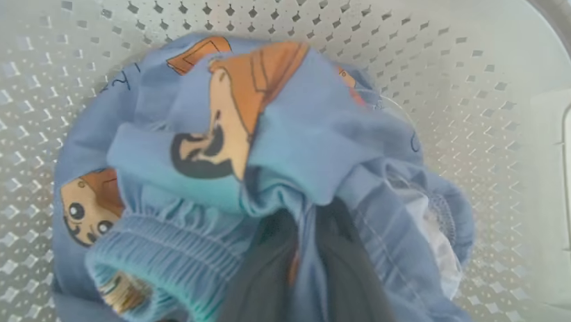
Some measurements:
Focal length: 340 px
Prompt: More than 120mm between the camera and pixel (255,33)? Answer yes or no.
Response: Yes

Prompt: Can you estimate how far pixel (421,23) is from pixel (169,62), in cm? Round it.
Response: 13cm

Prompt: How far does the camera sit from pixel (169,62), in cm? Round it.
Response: 17cm

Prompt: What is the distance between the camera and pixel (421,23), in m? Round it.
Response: 0.17m

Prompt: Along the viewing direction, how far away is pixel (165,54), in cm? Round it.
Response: 18cm

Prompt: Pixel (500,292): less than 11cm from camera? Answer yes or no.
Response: No

